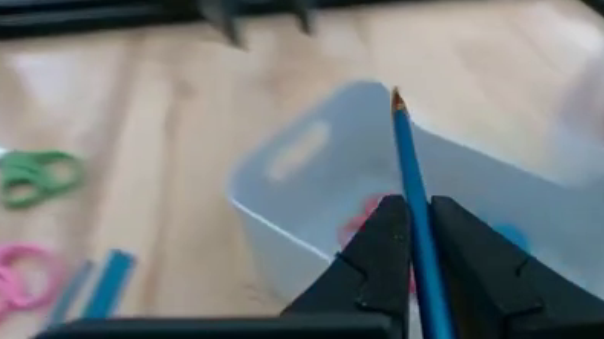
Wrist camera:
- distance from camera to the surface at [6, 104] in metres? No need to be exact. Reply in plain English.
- The surface at [6, 104] sits about 0.48 m away.
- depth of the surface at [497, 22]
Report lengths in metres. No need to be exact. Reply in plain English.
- About 0.54 m.
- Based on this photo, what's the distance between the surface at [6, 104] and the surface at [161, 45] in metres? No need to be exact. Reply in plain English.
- About 0.15 m, straight-line.
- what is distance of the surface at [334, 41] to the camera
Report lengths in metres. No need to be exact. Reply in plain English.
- Maybe 0.53 m.
